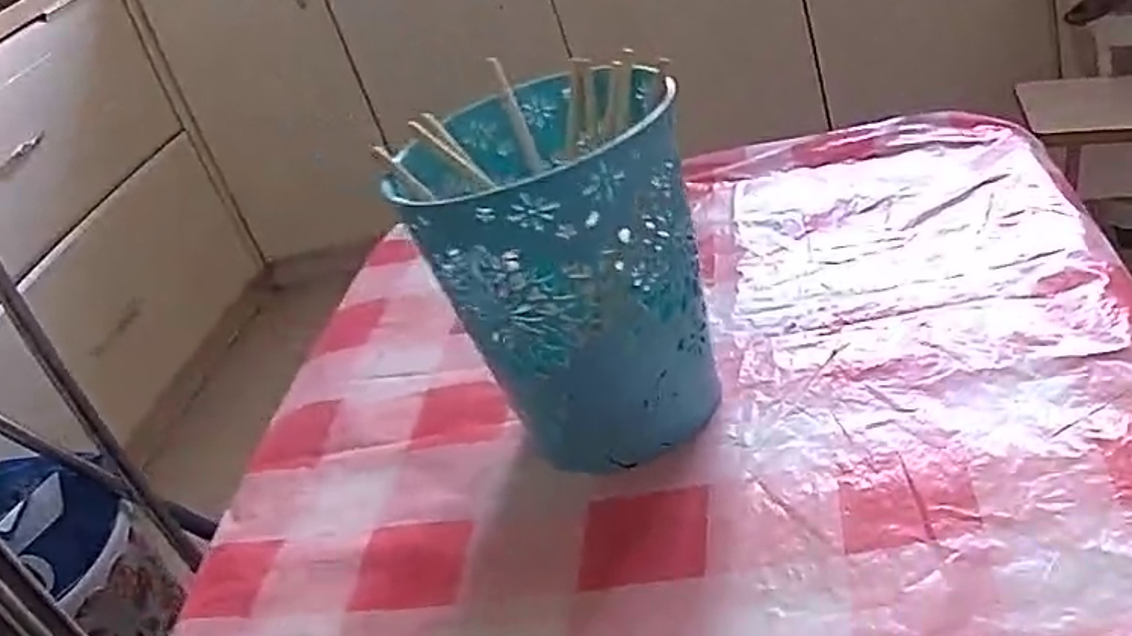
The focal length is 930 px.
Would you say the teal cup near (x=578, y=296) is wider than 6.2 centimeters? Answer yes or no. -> Yes.
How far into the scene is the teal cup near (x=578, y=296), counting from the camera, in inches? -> 14.6 inches.
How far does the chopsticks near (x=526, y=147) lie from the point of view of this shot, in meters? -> 0.421 meters.
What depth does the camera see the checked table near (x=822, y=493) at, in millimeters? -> 394 millimeters.
